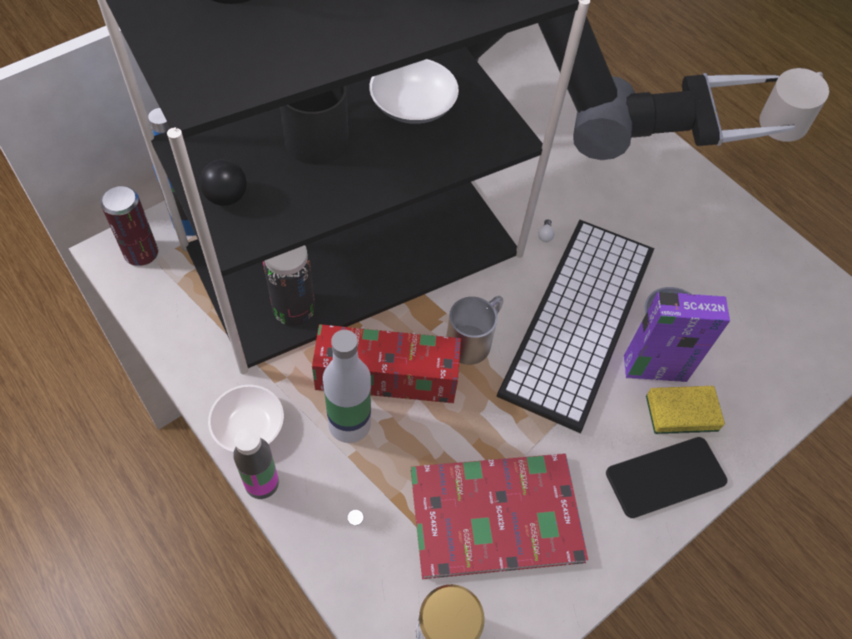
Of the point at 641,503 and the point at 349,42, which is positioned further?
the point at 641,503

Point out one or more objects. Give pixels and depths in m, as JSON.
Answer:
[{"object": "bulb", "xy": [546, 231], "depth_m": 1.311}, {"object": "jar", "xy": [290, 286], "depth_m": 1.116}]

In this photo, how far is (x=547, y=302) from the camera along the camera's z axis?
1.248m

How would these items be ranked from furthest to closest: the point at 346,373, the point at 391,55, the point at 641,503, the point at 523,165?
the point at 523,165 → the point at 641,503 → the point at 346,373 → the point at 391,55

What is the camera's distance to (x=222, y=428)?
1.122 metres

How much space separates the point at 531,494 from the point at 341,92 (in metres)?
0.582

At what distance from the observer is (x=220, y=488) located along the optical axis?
191.0 centimetres

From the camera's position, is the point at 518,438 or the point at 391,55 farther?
the point at 518,438

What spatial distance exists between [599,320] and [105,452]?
1287mm

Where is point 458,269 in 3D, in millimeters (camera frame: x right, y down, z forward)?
(50, -79, 1279)

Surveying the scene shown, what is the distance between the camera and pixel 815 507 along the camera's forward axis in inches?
77.29

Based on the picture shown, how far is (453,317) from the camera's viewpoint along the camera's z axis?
3.906ft

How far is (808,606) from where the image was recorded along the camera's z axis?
1839 mm

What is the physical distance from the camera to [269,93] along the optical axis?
805 mm

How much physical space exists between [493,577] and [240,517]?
38.88 inches

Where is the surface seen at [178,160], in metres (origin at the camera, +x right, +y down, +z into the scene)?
(-0.242, -0.155, 0.795)

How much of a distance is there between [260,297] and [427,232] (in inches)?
11.29

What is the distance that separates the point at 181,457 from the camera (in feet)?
6.382
